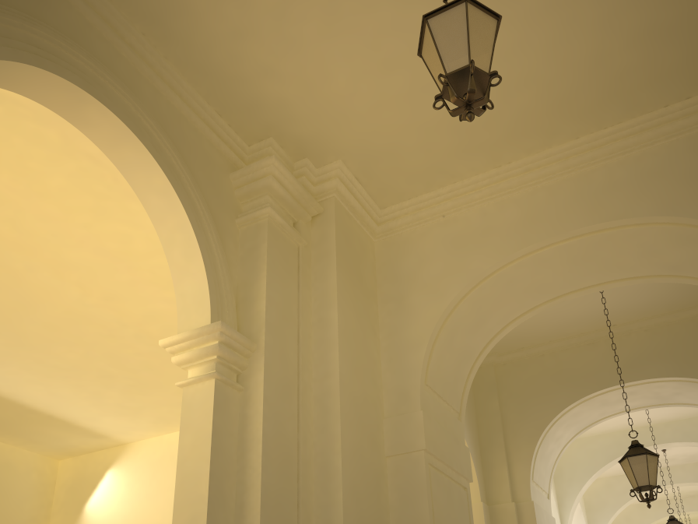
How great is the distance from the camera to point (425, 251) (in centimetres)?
804

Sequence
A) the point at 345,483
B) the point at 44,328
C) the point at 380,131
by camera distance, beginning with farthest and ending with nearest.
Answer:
the point at 44,328 → the point at 380,131 → the point at 345,483

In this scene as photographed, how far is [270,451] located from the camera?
18.6 ft

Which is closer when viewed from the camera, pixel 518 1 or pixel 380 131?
pixel 518 1

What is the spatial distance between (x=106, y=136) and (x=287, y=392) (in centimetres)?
266

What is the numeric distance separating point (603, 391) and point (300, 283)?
616 centimetres

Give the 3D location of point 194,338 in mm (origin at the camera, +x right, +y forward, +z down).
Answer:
(-1342, 5887, 658)

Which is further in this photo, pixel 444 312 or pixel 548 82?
pixel 444 312

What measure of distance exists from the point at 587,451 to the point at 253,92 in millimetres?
12188

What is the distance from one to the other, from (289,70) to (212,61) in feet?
2.30

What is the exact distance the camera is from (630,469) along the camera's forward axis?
826 centimetres

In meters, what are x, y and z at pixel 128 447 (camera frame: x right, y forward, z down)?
(-5.04, 15.16, 4.20)

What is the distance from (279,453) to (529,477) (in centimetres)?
616

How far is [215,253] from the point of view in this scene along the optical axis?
6420 millimetres

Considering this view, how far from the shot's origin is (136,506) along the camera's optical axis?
14182 mm

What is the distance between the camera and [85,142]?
7510 millimetres

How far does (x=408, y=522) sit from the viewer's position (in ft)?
21.2

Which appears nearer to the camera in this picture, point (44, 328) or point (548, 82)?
point (548, 82)

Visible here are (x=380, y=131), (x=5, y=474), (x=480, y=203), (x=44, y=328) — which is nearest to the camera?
(x=380, y=131)

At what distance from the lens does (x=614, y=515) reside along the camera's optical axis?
58.5 ft

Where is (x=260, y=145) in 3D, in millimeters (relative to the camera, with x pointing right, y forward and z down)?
(-926, 7410, -1190)

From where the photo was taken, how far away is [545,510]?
1102 cm

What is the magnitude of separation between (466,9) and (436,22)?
6.9 inches
